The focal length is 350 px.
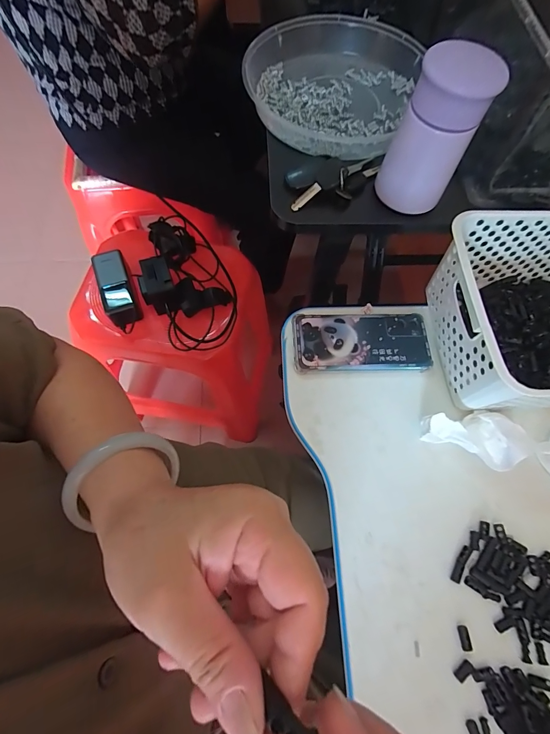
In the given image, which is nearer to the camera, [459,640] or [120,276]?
[459,640]

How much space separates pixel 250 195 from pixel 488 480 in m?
0.690

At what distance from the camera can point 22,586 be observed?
7.12 inches

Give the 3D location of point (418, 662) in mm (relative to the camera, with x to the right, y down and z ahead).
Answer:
(130, 268, 318)

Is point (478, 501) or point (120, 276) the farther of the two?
point (120, 276)

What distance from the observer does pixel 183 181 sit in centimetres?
73.2

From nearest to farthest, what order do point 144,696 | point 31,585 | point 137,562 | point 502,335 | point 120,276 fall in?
1. point 137,562
2. point 31,585
3. point 144,696
4. point 502,335
5. point 120,276

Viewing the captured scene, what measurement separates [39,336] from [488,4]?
0.683m

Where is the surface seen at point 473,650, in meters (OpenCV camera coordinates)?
(0.183, 0.261, 0.322)

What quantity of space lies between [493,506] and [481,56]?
1.388 ft

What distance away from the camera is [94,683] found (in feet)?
0.643

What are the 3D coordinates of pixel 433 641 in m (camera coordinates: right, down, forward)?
(0.148, 0.256, 0.326)

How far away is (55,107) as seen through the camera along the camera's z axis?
624mm

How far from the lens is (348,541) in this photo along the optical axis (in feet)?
1.167

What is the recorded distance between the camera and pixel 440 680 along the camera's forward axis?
315 mm

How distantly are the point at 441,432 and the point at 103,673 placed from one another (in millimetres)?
351

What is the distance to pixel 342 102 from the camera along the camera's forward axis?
0.458m

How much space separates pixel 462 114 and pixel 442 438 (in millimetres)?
310

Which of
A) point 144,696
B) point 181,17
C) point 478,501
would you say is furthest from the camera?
point 181,17

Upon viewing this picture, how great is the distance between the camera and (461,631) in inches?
12.99

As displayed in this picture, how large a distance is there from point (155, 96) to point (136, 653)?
0.795 metres

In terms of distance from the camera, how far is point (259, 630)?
0.458ft

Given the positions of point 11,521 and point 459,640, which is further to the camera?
point 459,640
